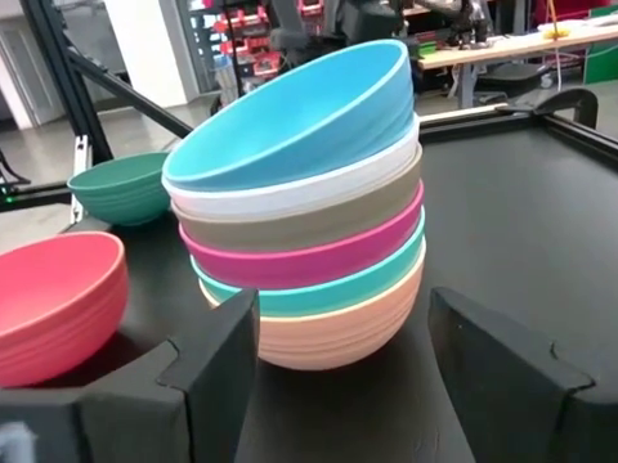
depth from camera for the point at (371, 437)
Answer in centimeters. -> Approx. 22.6 cm.
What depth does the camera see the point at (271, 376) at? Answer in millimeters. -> Approx. 277 mm.
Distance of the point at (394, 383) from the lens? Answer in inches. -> Approx. 10.0 in.
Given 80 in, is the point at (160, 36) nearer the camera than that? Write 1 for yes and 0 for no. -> 0
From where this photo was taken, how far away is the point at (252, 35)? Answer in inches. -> Approx. 74.3 in.
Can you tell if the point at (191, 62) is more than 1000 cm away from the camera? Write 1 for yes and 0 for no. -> 0
